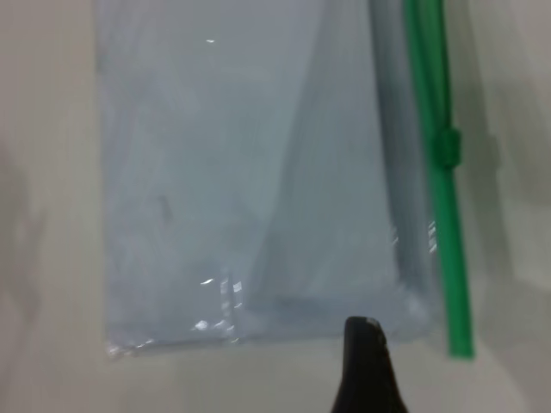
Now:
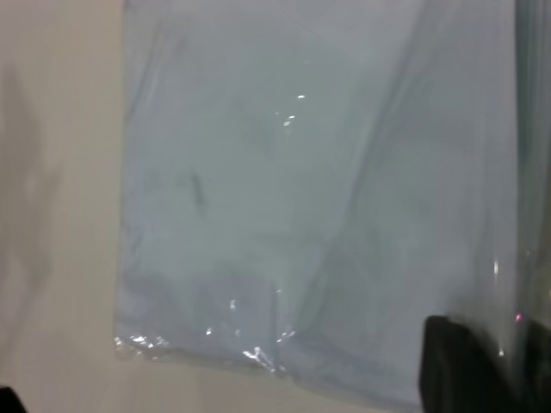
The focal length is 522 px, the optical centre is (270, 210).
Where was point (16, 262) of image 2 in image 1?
[16, 298]
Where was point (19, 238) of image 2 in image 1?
[16, 276]
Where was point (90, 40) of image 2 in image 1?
[65, 98]
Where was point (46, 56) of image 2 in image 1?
[27, 116]
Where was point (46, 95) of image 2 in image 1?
[30, 149]
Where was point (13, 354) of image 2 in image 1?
[20, 381]
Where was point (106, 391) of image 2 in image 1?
[108, 389]
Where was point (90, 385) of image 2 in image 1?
[94, 387]
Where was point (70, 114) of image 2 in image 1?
[53, 162]
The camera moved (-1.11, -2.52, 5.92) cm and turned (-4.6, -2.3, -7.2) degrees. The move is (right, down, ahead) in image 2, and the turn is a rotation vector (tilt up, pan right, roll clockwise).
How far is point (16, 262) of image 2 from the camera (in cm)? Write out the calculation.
Match in image 1: (16, 298)
Lens distortion: small
Without the rotation = (16, 298) rotated by (4.6, 2.3, 7.2) degrees = (37, 224)
Shift in y = 224 - 262 = -38 px
Pixels from centre = 224 - 210 = 14 px
Depth = (focal length · move down - pixels from centre · move ahead) / shift = (522 · (-2.52) - 14 · 5.92) / (-38) = (-1315.44 - 82.88) / (-38) = -1398.32 / (-38) = 36.8 cm
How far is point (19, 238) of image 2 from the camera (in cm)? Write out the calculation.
Match in image 1: (16, 276)
Lens distortion: small
Without the rotation = (16, 276) rotated by (4.6, 2.3, 7.2) degrees = (39, 203)
Shift in y = 203 - 238 = -35 px
Pixels from centre = 203 - 210 = -7 px
Depth = (focal length · move down - pixels from centre · move ahead) / shift = (522 · (-2.52) - (-7) · 5.92) / (-35) = (-1315.44 - (-41.44)) / (-35) = -1274 / (-35) = 36.4 cm
